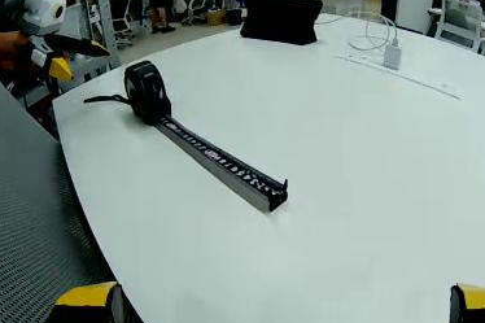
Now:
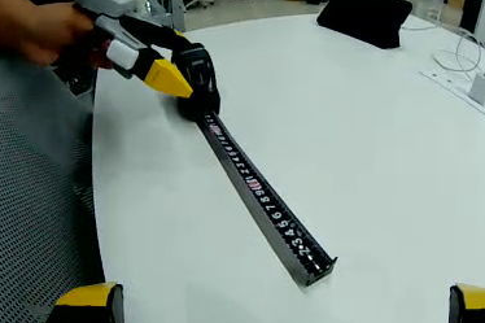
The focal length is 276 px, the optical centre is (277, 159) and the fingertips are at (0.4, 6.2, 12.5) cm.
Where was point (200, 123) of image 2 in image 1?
[158, 126]
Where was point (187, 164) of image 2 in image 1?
[154, 156]
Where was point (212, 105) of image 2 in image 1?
[164, 109]
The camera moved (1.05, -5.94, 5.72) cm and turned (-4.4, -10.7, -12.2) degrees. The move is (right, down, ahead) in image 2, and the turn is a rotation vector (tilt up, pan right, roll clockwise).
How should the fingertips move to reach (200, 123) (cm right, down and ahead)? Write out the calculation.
Match in image 1: (158, 126)
Lens distortion: too large to triangulate
Estimated depth ≈ 32.2 cm
Right of the camera ≈ -9.4 cm
Down from the camera ≈ -4.3 cm
From the fingertips = (right, down, depth) - fingertips = (-9.4, -4.3, 32.2) - (0.4, 6.2, 12.5) = (-9.8, -10.5, 19.7) cm
Between the fingers? no
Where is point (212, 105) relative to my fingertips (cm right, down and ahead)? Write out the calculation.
Match in image 1: (164, 109)
Lens distortion: too large to triangulate
Estimated depth ≈ 33.0 cm
Right of the camera ≈ -8.1 cm
Down from the camera ≈ -6.7 cm
From the fingertips = (right, down, depth) - fingertips = (-8.1, -6.7, 33.0) - (0.4, 6.2, 12.5) = (-8.5, -12.9, 20.5) cm
Between the fingers? no
